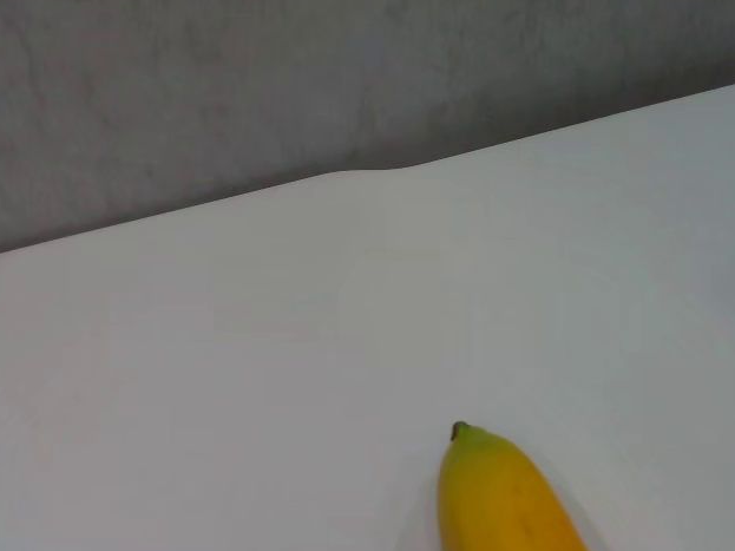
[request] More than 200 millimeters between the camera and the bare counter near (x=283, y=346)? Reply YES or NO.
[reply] YES
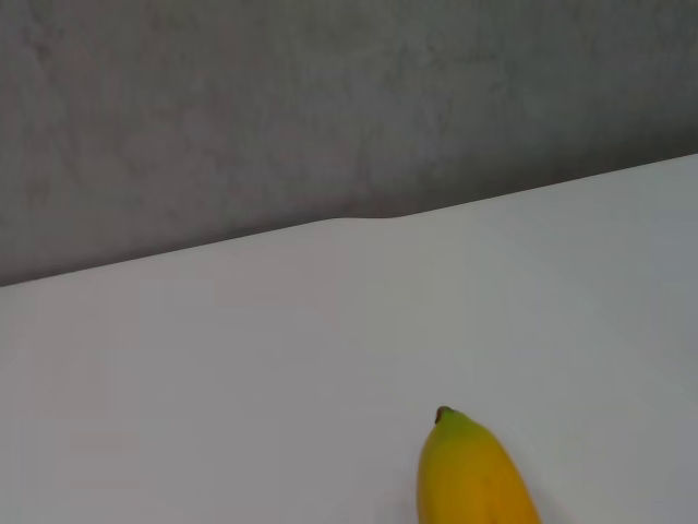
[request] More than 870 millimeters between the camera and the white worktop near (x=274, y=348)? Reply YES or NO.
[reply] NO
